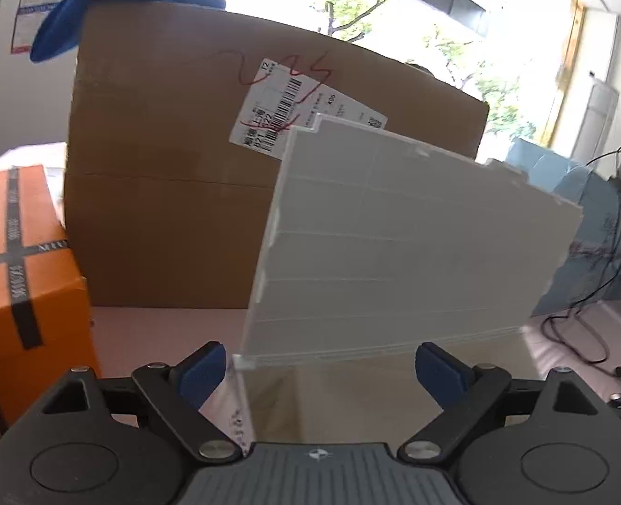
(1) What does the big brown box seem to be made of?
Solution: Cardboard
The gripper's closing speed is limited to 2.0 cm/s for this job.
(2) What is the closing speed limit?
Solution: The closing speed limit is 2.0 cm/s.
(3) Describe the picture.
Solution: A two-fingered gripper faces a pale flat panel standing on a pinkish surface, with a large brown box behind it, an orange box on the left and a bright window in the background.
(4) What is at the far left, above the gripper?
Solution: An orange box with black tape
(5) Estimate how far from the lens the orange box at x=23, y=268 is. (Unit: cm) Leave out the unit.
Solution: 17.6
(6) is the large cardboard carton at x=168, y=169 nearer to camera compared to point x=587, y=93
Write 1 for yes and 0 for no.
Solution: 1
